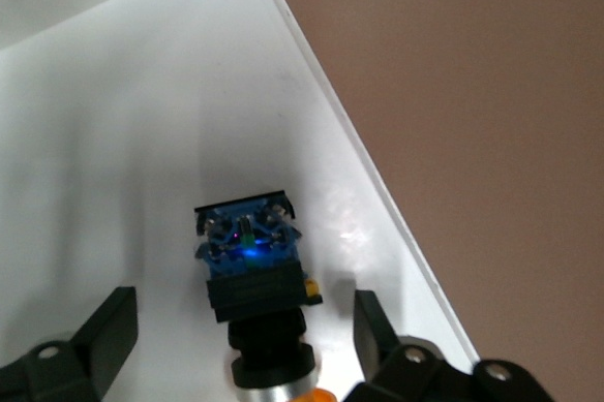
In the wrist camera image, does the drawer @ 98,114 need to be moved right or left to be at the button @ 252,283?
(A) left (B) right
B

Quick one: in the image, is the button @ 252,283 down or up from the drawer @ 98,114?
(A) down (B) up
A

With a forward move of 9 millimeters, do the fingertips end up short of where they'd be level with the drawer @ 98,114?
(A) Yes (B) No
A

